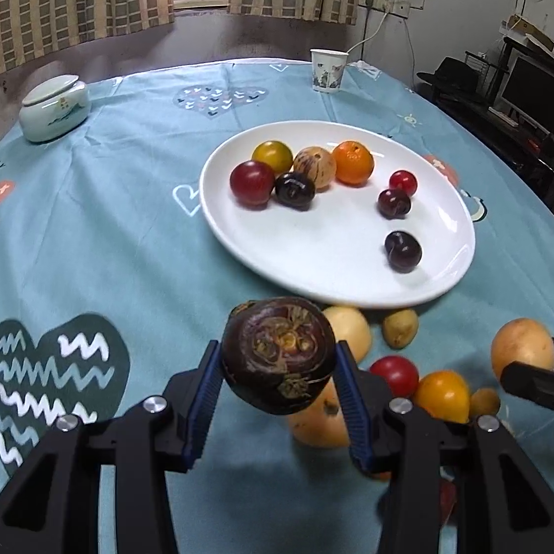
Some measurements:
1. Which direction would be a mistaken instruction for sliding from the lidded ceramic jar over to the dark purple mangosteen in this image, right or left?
left
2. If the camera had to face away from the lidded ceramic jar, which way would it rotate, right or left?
right
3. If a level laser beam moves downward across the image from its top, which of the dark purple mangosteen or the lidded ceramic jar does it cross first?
the lidded ceramic jar
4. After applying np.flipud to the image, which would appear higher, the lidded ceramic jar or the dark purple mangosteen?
the dark purple mangosteen
